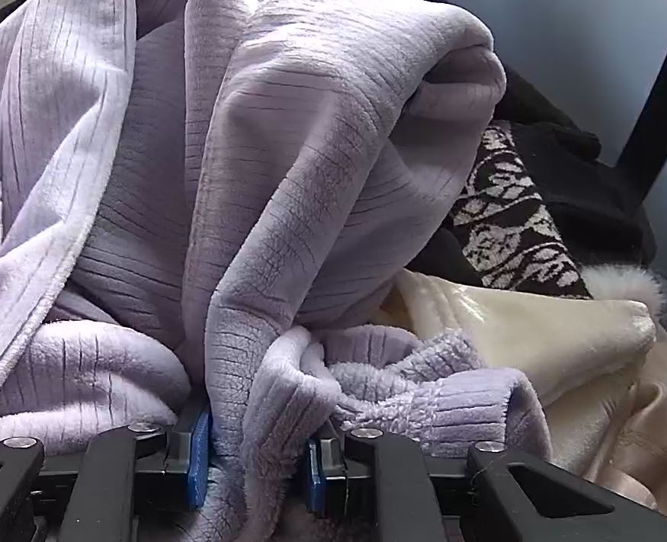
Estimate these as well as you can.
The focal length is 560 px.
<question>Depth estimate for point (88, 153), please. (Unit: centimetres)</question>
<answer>15.2 centimetres</answer>
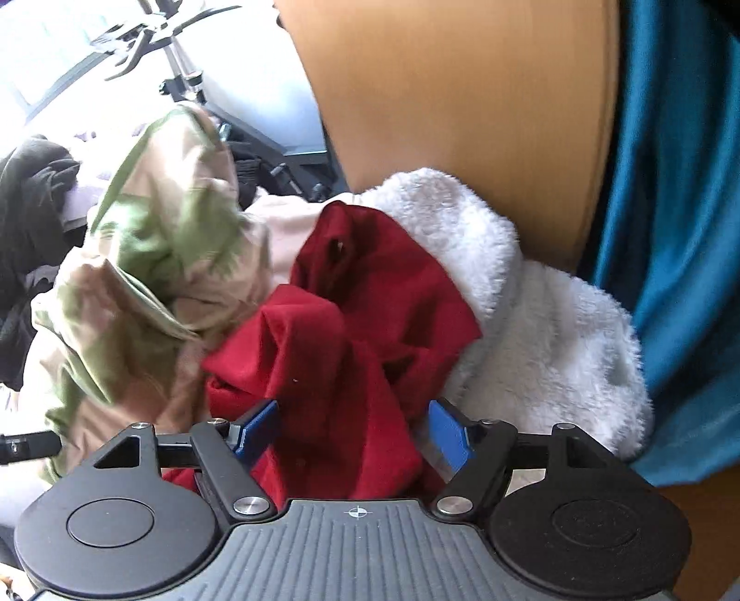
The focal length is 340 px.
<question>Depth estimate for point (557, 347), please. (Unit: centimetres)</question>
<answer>20.8 centimetres</answer>
